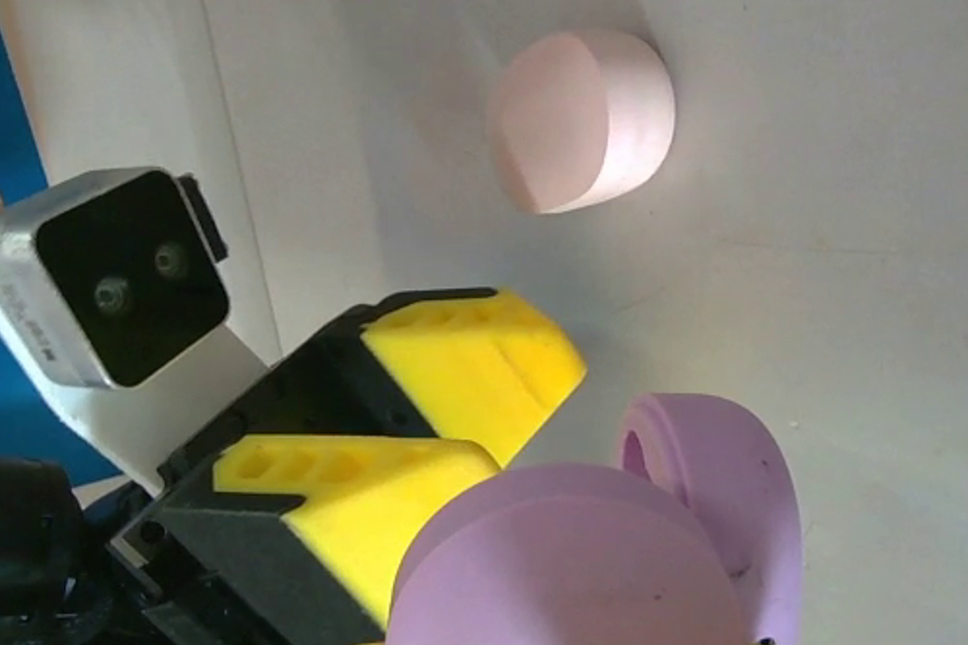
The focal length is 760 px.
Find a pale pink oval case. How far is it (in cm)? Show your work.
Position in the image: (581, 111)
Edge pixels: (560, 32), (602, 200)
Size in pixels = √((602 − 560)² + (200 − 32)²) = 173 px
True size ≈ 3.9 cm
Distance from the camera = focal length × true size / size in pixels = 760 × 3.9 / 173 = 17.1 cm
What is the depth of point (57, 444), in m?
0.587
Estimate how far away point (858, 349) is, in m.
0.160
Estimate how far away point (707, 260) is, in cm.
19.1
